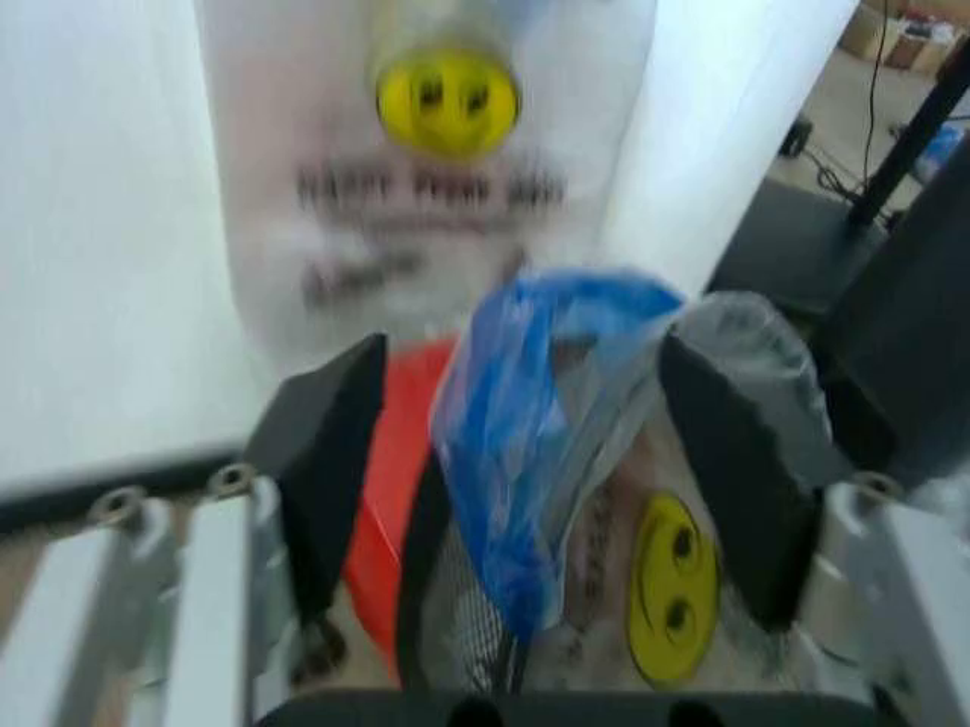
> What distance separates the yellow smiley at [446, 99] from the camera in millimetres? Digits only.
350
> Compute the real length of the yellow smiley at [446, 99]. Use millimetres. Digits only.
105
